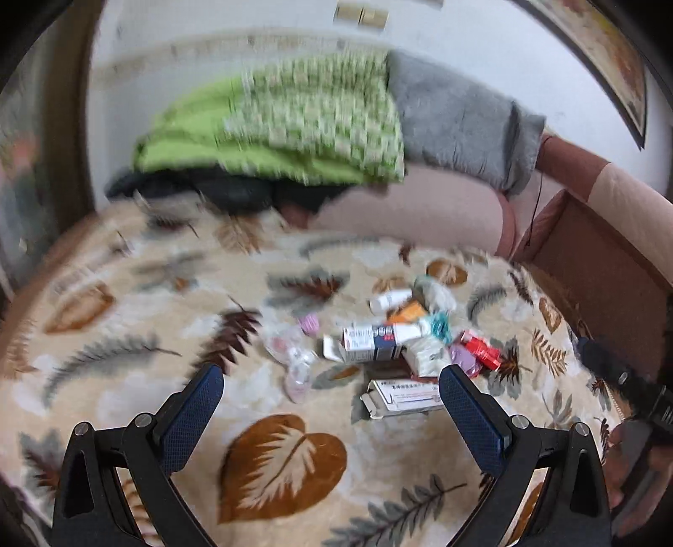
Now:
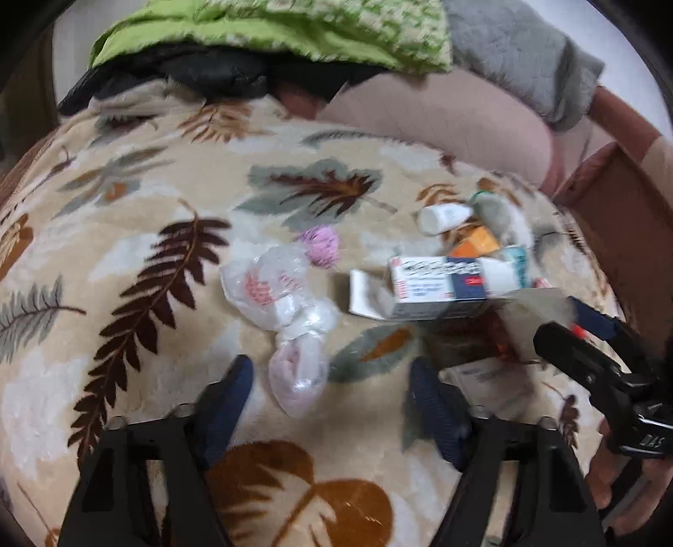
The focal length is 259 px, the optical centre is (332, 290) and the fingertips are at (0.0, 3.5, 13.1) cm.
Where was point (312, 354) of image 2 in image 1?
[304, 373]
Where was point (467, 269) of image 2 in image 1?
[386, 331]
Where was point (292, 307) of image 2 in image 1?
[295, 352]
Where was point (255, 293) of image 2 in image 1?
[279, 346]
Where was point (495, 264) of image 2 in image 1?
[408, 328]
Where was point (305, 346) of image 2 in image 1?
[300, 368]
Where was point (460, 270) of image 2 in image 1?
[381, 332]
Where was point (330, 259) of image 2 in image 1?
[314, 332]
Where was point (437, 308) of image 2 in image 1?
[369, 353]
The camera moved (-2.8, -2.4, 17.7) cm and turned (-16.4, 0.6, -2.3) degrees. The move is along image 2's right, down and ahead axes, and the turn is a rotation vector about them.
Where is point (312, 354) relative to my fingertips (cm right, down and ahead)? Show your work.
Same point in image 1: (304, 373)
Lens distortion: too large to triangulate
Estimated depth ~ 13.4 cm
Right of the camera = (x - centre x) * depth / focal length = (312 - 332) * 13.4 / 259 = -1.0 cm
Down from the camera = (y - centre y) * depth / focal length = (354 - 290) * 13.4 / 259 = 3.3 cm
From the fingertips = (right, down, depth) - fingertips = (-1.0, 3.3, 13.4) - (0.0, 3.5, 13.1) = (-1.0, -0.2, 0.3) cm
Between the fingers? yes
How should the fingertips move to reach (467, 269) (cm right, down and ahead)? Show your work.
Same point in image 1: (386, 331)
Lens distortion: too large to triangulate
Estimated depth ~ 16.7 cm
Right of the camera ~ 9.7 cm
Down from the camera ~ -1.5 cm
From the fingertips = (right, down, depth) - fingertips = (9.7, -1.5, 16.7) - (0.0, 3.5, 13.1) = (9.7, -5.0, 3.6) cm
Between the fingers? no
